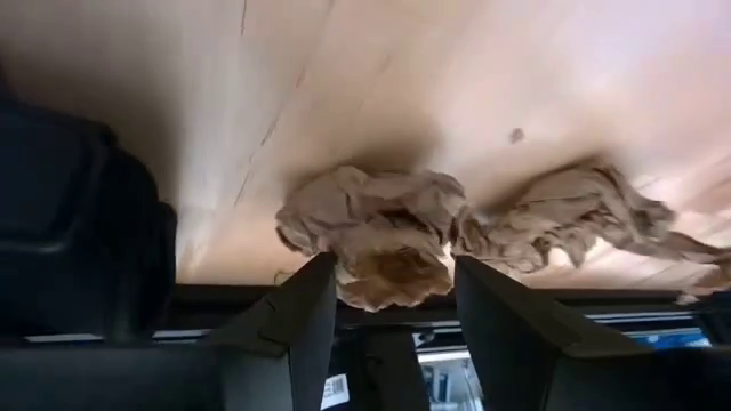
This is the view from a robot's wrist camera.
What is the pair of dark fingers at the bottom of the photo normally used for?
Gripping and picking things up
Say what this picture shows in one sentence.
Crumpled brown paper lies on a pale wooden surface in front of the two dark fingers of a gripper.
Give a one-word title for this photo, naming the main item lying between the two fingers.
Paper
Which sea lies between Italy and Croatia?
The Adriatic Sea
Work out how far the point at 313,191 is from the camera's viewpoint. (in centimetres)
11.3
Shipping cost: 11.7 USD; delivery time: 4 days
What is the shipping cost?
11.7 USD
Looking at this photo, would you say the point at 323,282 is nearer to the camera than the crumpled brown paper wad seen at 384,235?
Yes
